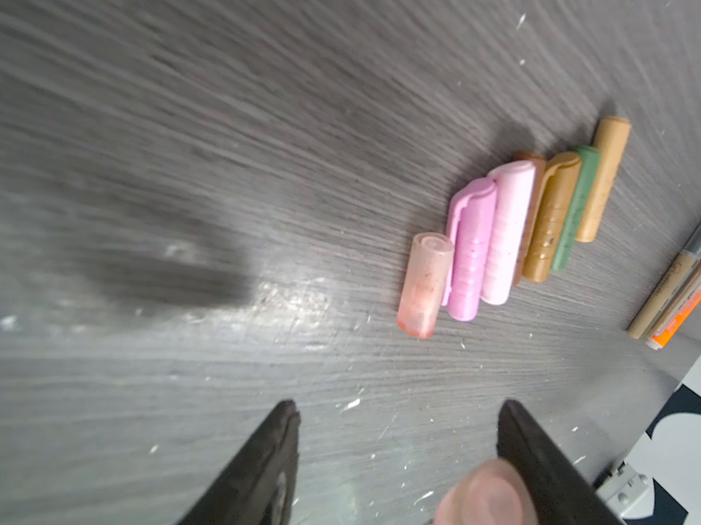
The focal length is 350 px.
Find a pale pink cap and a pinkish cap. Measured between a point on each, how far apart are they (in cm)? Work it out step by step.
Pale pink cap: pixel (430, 263), depth: about 12.5 cm
Pinkish cap: pixel (514, 175), depth: about 12.5 cm
Gap across the image: about 4.1 cm
Depth gap = 12.5 - 12.5 = 0.0 cm
Straight-line distance = sqrt(gap across the image^2 + depth gap^2) = sqrt(4.1^2 + 0.0^2) = 4.1 cm
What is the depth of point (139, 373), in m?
0.10
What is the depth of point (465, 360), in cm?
19.1
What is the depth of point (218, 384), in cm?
11.5
